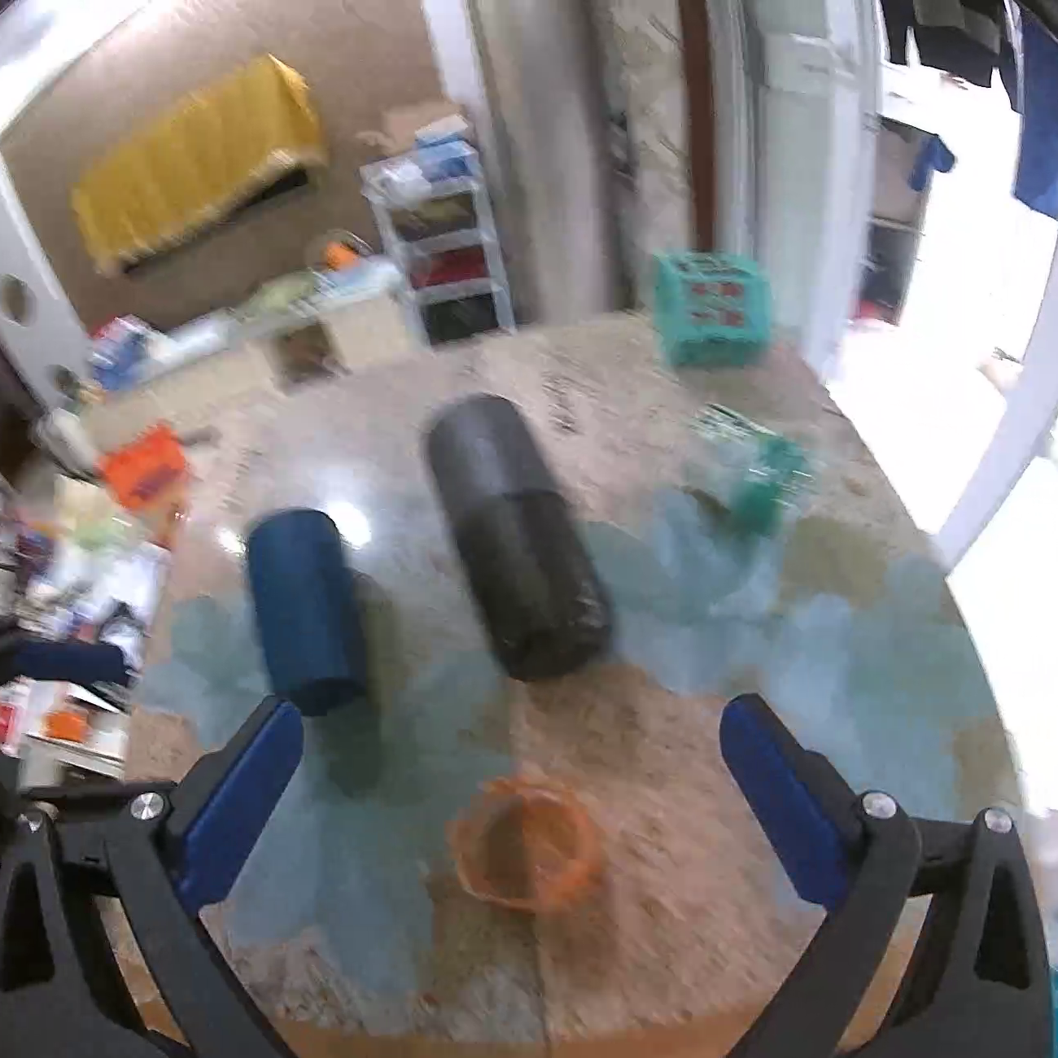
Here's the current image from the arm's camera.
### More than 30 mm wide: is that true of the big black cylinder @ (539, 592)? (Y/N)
Y.

